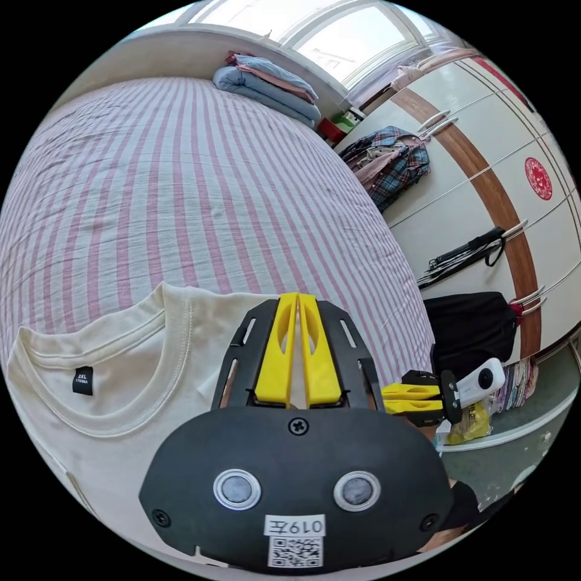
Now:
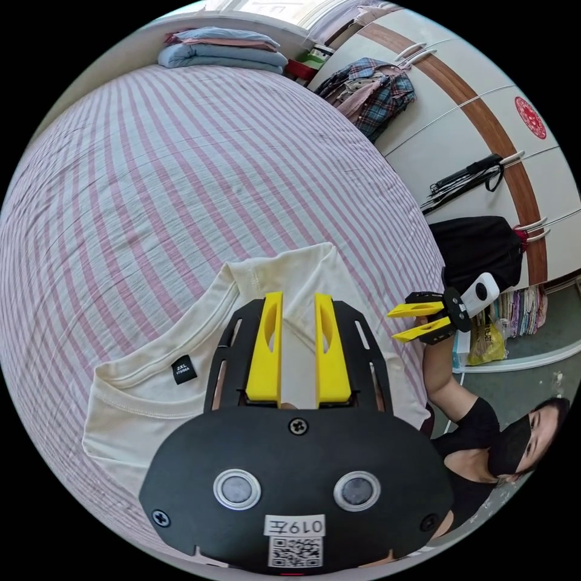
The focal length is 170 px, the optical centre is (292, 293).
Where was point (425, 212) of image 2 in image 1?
[421, 287]
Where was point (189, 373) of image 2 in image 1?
[86, 387]
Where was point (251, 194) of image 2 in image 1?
[229, 222]
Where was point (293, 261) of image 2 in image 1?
[248, 307]
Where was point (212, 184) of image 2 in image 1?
[193, 200]
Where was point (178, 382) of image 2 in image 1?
[74, 390]
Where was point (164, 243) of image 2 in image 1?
[119, 241]
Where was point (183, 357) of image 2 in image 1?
[86, 368]
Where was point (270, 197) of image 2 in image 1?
[249, 231]
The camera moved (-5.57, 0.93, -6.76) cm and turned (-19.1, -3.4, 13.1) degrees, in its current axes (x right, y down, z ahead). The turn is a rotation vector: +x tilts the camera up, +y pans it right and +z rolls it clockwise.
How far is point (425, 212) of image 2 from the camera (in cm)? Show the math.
Match in image 1: (421, 287)
Lens distortion: too large to triangulate
Depth by eye ≈ 130.9 cm
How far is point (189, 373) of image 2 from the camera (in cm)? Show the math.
Match in image 1: (86, 387)
Lens distortion: too large to triangulate
Depth by eye ≈ 19.8 cm
